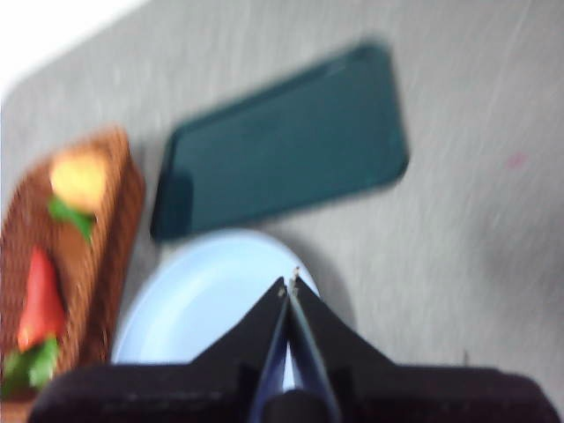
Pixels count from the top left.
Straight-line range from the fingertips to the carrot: 41cm.
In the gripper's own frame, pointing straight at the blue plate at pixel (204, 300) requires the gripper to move down.
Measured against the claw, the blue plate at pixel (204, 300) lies left.
